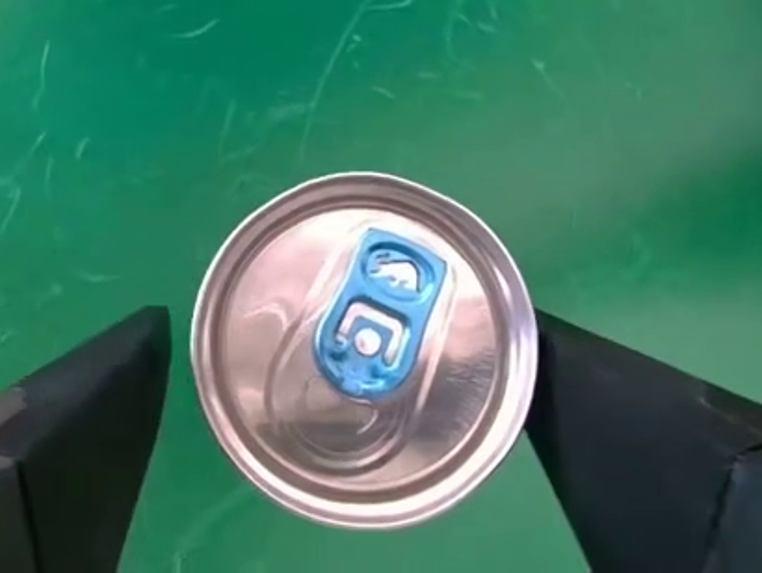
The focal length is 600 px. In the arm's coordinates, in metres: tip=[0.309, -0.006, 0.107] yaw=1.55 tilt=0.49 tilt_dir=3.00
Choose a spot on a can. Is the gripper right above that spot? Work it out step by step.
Can: at (365, 346)
Spot straight below the gripper: (356, 343)
Error right in the image ~ -0.001 m
Error up in the image ~ 0.000 m
Image right, in the arm's axes = (cos(yaw), sin(yaw)) = (cos(1.55), sin(1.55)) = (0.021, 1.000)
Image up, in the arm's axes = (-sin(yaw), cos(yaw)) = (-1.000, 0.021)
Move = error right * image right + error up * image up = -0.001 * (0.021, 1.000) + 0.000 * (-1.000, 0.021) = (0.000, -0.001) m
Target = tip + move = (0.309, -0.006) + (0.000, -0.001) = (0.309, -0.007) m
Distance to move = sqrt(0.000**2 + (-0.001)**2) = 0.001 m
Lined up (within 0.02 m)? 0.001 < 0.02, so yes
